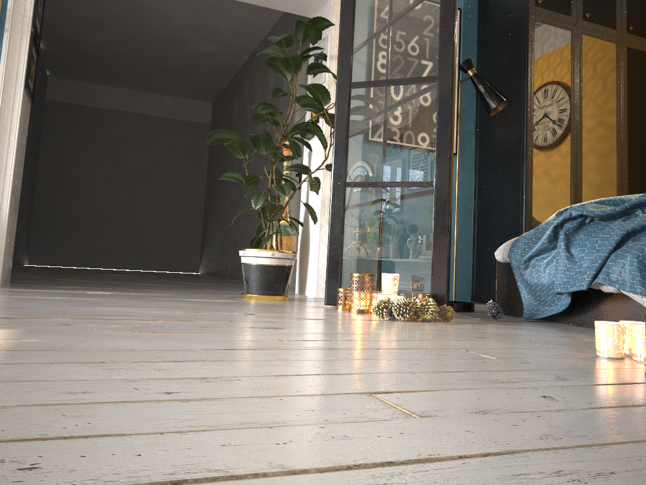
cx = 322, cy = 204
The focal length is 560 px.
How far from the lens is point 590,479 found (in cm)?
58

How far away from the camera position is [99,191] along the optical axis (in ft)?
29.8

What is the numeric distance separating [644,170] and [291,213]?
9.35 feet

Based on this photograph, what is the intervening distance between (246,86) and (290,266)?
15.6ft

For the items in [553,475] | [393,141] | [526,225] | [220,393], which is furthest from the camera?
[526,225]

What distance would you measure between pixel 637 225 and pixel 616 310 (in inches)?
15.0

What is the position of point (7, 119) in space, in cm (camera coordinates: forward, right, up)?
(327, -185, 50)

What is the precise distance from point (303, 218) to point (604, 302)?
7.57 feet

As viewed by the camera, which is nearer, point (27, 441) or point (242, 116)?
point (27, 441)

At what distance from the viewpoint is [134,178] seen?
30.5 ft

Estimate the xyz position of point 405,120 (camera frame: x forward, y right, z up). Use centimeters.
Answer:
(294, 44, 44)

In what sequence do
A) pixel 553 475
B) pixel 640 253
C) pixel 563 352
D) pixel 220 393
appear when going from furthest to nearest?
pixel 640 253 > pixel 563 352 > pixel 220 393 > pixel 553 475

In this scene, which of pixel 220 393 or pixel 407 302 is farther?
pixel 407 302

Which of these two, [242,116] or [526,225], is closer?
[526,225]

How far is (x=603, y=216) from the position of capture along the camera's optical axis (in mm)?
2560

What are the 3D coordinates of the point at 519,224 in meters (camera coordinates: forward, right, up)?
(4.03, 1.42, -0.15)

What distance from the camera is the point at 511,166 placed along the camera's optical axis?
4166 millimetres

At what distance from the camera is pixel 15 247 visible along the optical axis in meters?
7.16

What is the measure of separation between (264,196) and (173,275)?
4.48m

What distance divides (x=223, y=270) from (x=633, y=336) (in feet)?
22.1

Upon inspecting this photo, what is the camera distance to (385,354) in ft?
4.56

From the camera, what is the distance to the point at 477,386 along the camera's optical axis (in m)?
1.05

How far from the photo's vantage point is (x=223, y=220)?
321 inches
